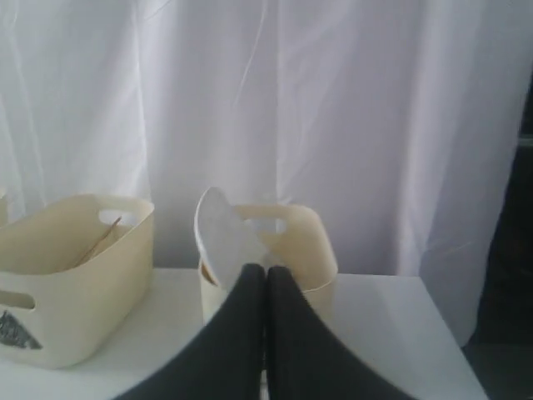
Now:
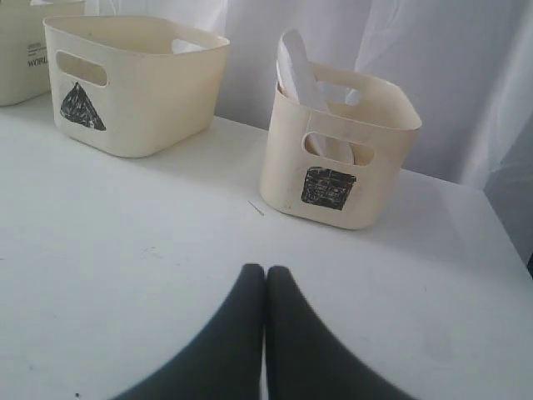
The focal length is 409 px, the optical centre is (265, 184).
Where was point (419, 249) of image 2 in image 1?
hidden
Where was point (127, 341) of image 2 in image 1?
out of view
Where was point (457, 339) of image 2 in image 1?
out of view
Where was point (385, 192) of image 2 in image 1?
hidden
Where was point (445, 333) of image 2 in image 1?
out of view
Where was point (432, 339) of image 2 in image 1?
out of view
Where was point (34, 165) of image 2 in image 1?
out of view
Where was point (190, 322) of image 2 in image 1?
out of view
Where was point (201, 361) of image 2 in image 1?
on the gripper
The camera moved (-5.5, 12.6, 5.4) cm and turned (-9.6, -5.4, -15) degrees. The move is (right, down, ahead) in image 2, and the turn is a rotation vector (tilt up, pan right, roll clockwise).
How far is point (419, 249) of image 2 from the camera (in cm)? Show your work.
Match in image 1: hidden, so can't triangulate
Estimated depth ≈ 50.5 cm
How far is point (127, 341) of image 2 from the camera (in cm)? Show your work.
Match in image 1: out of view, so can't triangulate
Estimated depth ≈ 31.5 cm
